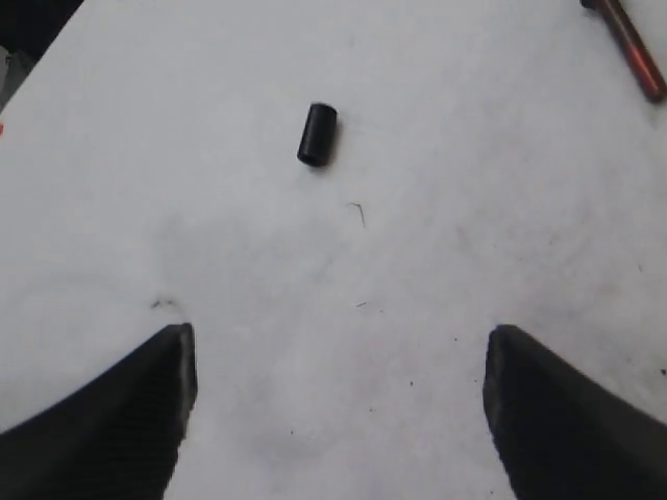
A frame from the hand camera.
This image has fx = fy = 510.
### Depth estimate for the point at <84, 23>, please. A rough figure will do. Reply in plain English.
The distance from the camera to the point at <84, 23> is 48 centimetres.

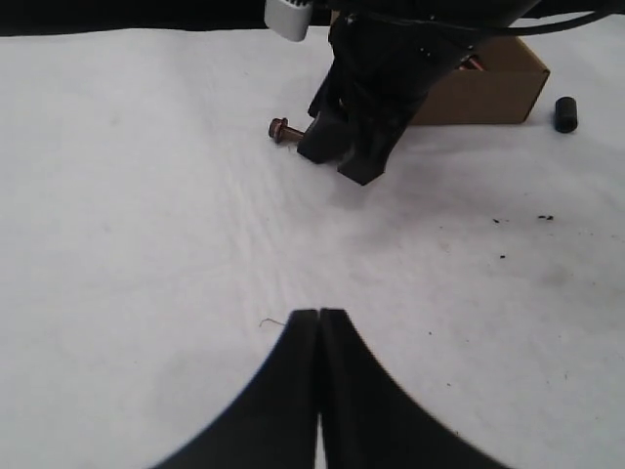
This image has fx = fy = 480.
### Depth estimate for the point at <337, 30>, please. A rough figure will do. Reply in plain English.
The distance from the camera to the point at <337, 30> is 29 centimetres.

